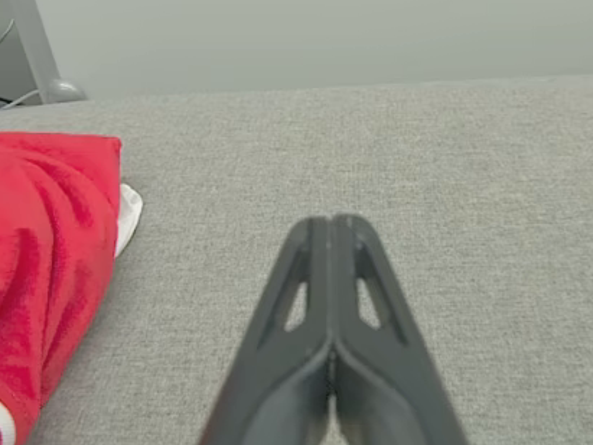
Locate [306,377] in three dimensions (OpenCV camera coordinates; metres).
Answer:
(0.001, 0.017, 0.076)

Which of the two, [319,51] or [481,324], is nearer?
[481,324]

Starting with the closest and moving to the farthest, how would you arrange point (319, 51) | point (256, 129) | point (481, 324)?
point (481, 324)
point (256, 129)
point (319, 51)

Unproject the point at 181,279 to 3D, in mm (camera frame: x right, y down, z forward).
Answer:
(-52, 25, 318)

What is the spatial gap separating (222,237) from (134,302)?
0.053 meters

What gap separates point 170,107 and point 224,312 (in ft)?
0.676

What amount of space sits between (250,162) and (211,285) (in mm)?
96

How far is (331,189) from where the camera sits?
1.175 ft

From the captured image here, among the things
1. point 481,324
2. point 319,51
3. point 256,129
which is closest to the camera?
point 481,324

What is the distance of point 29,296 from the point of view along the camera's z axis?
0.857 ft

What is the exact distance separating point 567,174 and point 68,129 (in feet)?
0.990

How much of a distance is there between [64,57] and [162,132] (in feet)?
1.181

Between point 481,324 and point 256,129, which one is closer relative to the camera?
point 481,324

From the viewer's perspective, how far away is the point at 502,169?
1.173 ft

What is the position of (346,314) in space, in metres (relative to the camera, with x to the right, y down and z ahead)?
(0.006, 0.011, 0.083)

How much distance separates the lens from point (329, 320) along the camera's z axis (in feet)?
0.270

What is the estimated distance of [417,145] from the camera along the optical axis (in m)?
0.383

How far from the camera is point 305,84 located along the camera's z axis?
0.726 metres

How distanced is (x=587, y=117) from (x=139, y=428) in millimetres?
295

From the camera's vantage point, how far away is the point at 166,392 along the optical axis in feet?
0.895

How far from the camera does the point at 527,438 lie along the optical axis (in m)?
0.243

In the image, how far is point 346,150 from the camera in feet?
1.270
